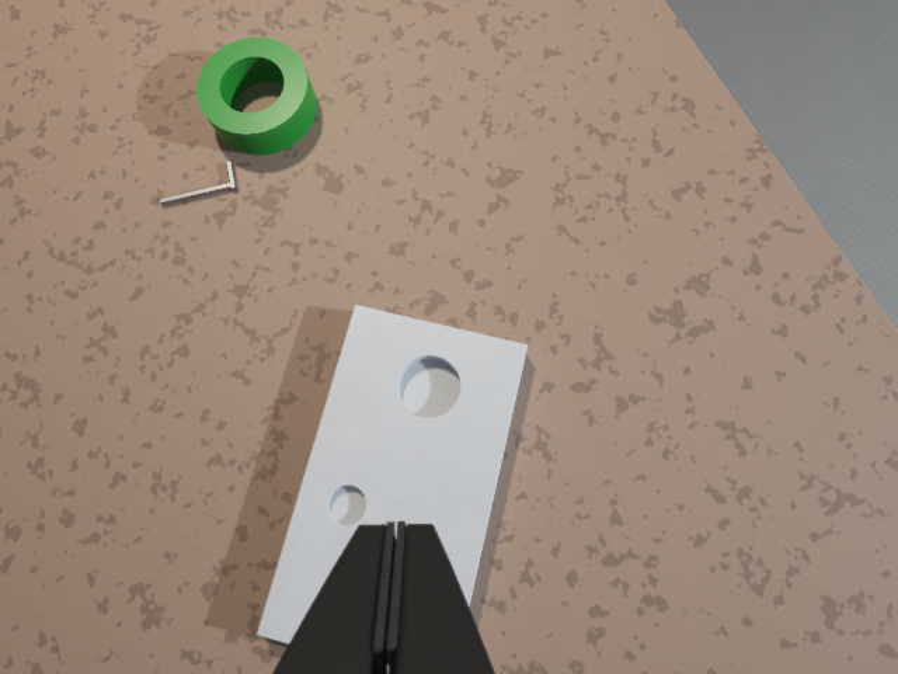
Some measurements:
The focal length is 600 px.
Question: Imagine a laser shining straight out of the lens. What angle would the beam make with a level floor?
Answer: Roughly 76°

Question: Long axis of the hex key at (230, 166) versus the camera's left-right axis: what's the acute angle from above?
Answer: Roughly 14°

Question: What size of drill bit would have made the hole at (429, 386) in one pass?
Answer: Roughly 3cm

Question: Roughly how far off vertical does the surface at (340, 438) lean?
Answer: Roughly 90°

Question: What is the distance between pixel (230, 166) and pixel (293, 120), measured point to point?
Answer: Roughly 4cm

